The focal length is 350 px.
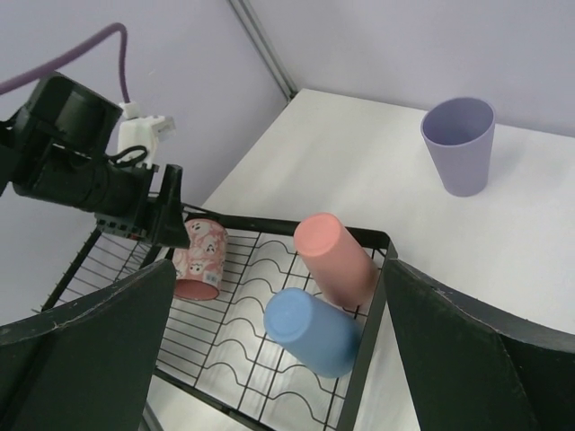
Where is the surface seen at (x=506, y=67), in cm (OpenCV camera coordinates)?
(30.5, -21.0, 48.4)

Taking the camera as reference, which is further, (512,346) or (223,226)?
(223,226)

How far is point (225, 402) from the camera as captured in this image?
1.616 feet

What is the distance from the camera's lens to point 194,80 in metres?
0.744

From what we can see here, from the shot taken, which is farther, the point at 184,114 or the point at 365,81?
the point at 184,114

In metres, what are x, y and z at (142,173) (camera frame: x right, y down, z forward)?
(-0.172, -0.053, 0.416)

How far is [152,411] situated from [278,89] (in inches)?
29.39

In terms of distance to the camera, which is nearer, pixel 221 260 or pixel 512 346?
pixel 512 346

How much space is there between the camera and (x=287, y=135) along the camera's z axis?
2.601 ft

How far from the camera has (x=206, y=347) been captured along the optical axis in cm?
55.7

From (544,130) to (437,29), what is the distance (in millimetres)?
223

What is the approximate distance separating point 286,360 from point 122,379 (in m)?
0.416

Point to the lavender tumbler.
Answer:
(460, 144)

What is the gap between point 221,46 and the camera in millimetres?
754

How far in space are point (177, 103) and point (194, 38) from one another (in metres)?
0.135

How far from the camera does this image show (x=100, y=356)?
0.291 feet

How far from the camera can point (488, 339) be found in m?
0.076

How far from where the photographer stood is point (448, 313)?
0.306ft
